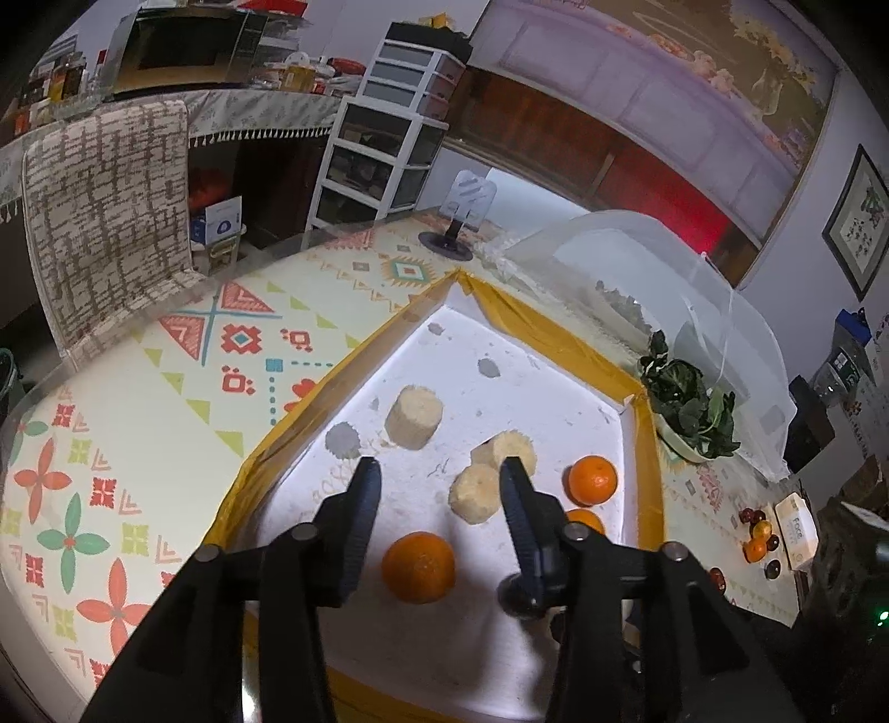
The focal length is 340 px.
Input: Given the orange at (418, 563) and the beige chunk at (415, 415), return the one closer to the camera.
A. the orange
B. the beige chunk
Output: A
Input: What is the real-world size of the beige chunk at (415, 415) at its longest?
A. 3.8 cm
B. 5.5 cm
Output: A
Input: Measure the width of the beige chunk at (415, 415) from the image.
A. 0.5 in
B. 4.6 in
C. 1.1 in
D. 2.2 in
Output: C
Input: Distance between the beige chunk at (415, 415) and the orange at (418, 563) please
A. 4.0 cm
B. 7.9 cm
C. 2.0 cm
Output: B
